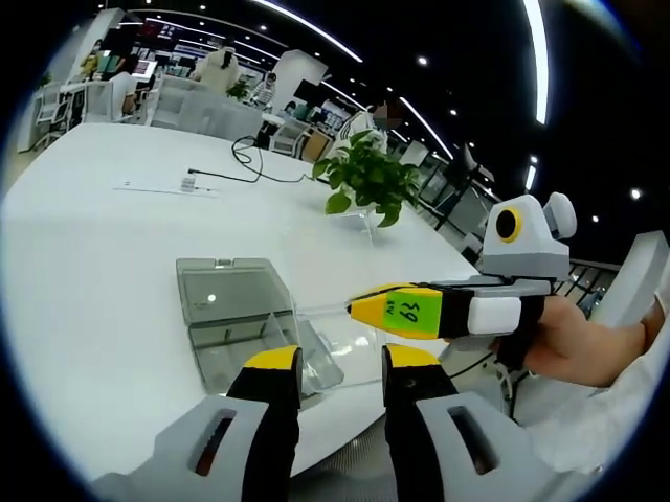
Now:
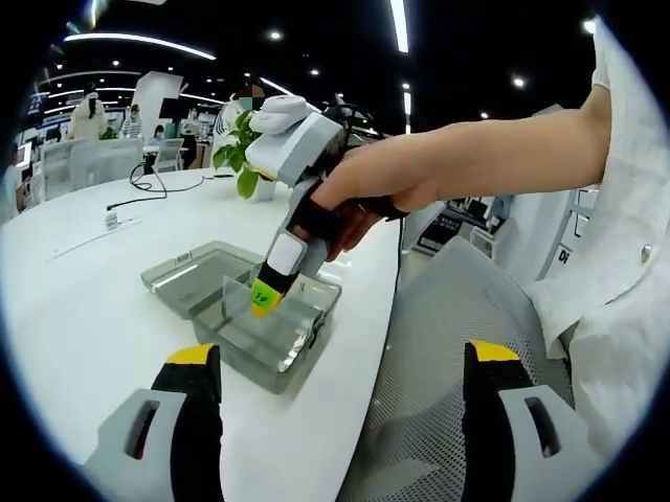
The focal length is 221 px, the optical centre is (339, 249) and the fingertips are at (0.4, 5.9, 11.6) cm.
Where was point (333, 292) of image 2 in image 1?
[338, 376]
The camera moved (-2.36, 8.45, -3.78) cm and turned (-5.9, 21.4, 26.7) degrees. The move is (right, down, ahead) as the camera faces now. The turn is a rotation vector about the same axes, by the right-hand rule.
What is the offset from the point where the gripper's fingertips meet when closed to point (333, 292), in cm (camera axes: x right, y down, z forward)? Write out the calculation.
Match in image 1: (338, 376)
Lens distortion: too large to triangulate
Depth ≈ 29.1 cm
Right of the camera = (x - centre x) * depth / focal length = (333 - 339) * 29.1 / 221 = -0.8 cm
Down from the camera = (y - centre y) * depth / focal length = (292 - 249) * 29.1 / 221 = 5.7 cm
Offset = (right, down, depth) - fingertips = (-0.8, 5.7, 29.1) - (0.4, 5.9, 11.6) = (-1.2, -0.2, 17.5) cm
Would the fingertips close on that exact spot? no
